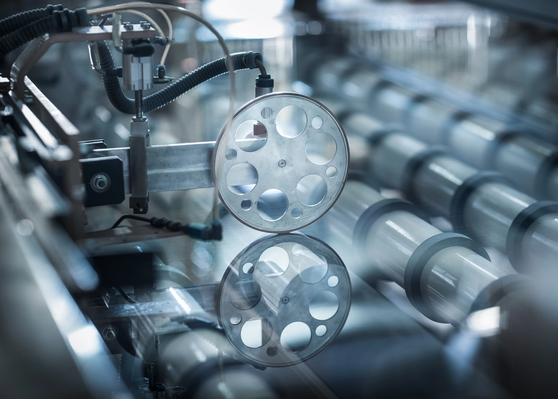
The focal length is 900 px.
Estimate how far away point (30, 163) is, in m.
0.961
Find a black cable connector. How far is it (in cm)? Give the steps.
Location: (180, 227)
Edges: (119, 218), (222, 233)
Apparent size = sqrt((222 - 119)**2 + (233 - 218)**2) = 104 px
True size ~ 10.7 cm
Depth = focal length * true size / apparent size = 900 * 10.7 / 104 = 92.6 cm
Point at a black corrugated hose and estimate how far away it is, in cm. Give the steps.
Location: (172, 88)
Edges: (105, 90), (262, 60)
Apparent size = sqrt((262 - 105)**2 + (90 - 60)**2) = 160 px
True size ~ 17.9 cm
Depth = focal length * true size / apparent size = 900 * 17.9 / 160 = 100.7 cm
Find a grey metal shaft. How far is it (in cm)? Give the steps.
Location: (397, 250)
Edges: (332, 209), (478, 293)
Apparent size = sqrt((478 - 332)**2 + (293 - 209)**2) = 168 px
True size ~ 18.6 cm
Depth = focal length * true size / apparent size = 900 * 18.6 / 168 = 99.6 cm
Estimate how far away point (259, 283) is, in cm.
91.5
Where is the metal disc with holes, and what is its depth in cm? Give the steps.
Location: (281, 162)
Edges: (242, 222), (319, 103)
Apparent size = sqrt((319 - 242)**2 + (222 - 103)**2) = 142 px
True size ~ 15.0 cm
Depth = focal length * true size / apparent size = 900 * 15.0 / 142 = 95.1 cm
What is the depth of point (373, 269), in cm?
99.8
